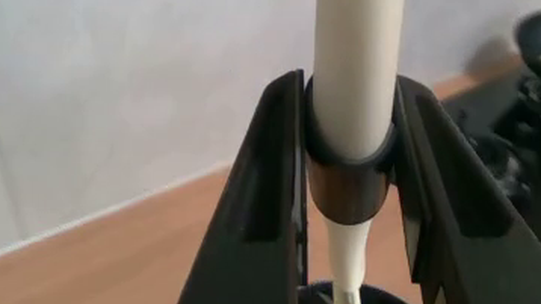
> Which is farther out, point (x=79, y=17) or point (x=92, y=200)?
point (x=92, y=200)
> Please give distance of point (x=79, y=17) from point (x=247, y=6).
0.262 metres
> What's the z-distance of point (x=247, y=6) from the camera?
0.786 metres
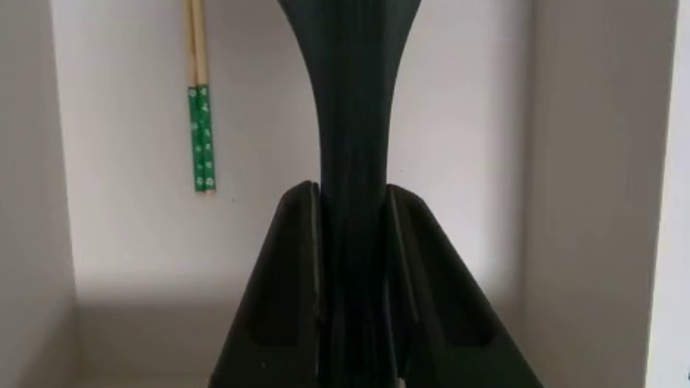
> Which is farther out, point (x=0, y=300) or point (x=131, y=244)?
point (x=131, y=244)
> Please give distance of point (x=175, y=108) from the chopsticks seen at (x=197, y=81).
0.025 metres
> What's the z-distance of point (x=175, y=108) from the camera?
0.334 metres
